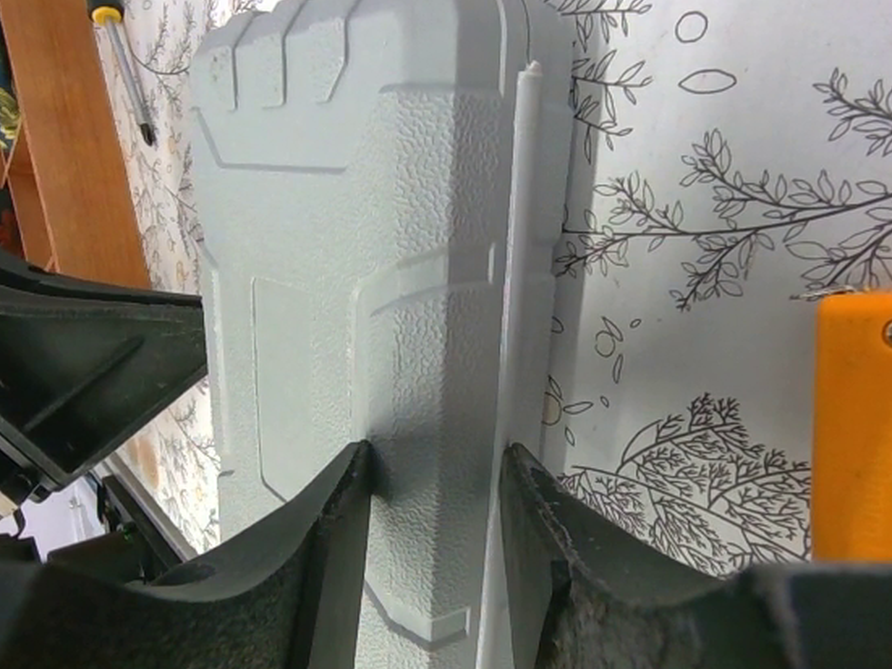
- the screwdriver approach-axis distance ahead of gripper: 28.4 cm
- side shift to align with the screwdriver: Left 18.0 cm
